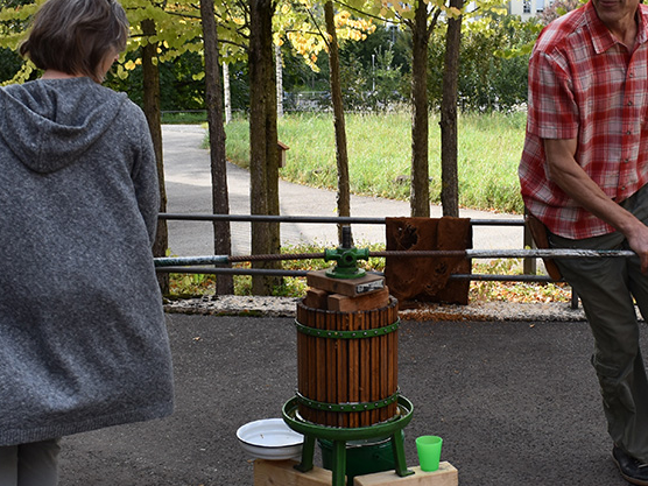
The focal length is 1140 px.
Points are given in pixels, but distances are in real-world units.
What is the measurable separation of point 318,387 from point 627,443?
149 cm

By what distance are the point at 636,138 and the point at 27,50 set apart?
2.35 m

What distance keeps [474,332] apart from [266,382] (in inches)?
62.2

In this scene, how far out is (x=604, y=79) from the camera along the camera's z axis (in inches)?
173

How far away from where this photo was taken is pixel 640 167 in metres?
4.56

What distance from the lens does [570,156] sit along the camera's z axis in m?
4.39

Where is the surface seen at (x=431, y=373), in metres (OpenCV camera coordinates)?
(0.61, 0.73, 6.37)

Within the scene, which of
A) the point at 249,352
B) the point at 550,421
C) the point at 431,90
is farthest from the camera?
the point at 431,90

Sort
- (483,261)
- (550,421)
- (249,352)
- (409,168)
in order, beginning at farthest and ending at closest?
(409,168) → (483,261) → (249,352) → (550,421)

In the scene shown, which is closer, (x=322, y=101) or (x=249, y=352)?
(x=249, y=352)

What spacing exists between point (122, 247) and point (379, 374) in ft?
3.58

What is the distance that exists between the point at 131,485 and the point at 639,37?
2770 millimetres

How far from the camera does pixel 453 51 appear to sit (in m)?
10.5

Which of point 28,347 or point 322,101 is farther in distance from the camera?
point 322,101

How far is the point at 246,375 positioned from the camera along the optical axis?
641 centimetres

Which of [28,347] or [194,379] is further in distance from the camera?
[194,379]

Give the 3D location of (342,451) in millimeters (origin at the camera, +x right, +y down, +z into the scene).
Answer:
(65, 745, 4048)

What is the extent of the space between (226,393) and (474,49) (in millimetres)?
17030

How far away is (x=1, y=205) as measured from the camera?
3.34 m

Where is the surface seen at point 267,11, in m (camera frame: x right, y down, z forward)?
(-0.56, -2.28, 11.18)

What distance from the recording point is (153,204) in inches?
143

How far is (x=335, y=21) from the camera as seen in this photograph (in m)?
15.5

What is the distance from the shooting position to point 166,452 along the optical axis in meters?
5.19
